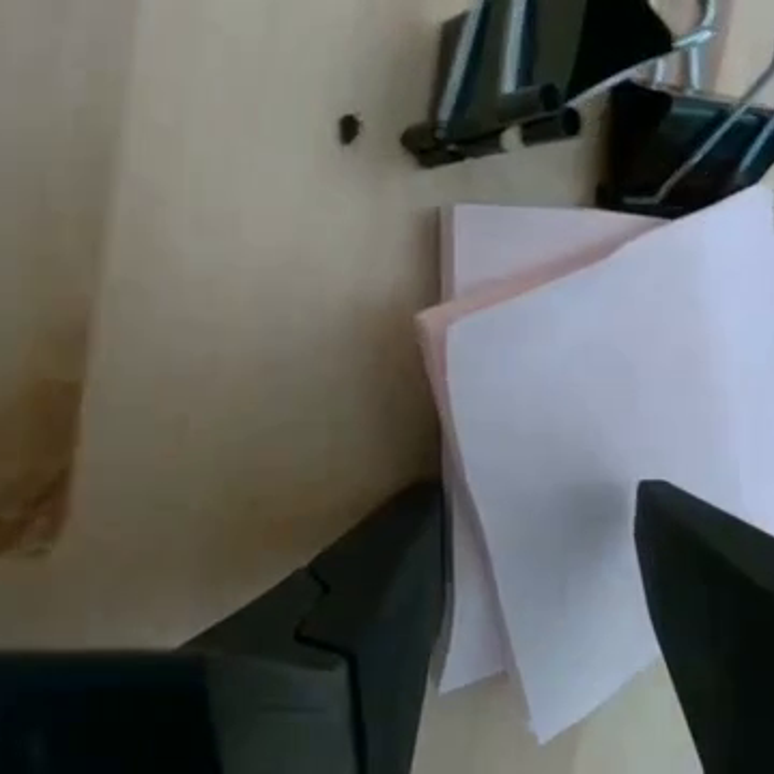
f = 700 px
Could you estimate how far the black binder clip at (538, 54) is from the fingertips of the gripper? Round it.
6 cm.

